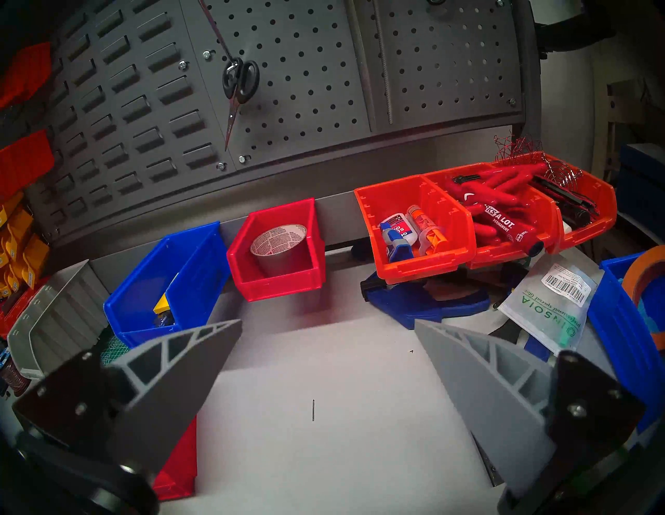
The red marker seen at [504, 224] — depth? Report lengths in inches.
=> 9.9 in
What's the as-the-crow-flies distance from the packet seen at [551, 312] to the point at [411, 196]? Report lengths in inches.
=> 9.2 in
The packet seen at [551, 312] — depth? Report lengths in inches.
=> 9.9 in
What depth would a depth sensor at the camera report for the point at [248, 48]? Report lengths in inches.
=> 11.6 in
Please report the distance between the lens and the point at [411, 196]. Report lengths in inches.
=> 14.5 in
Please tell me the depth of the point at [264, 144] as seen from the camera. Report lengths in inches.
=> 14.3 in
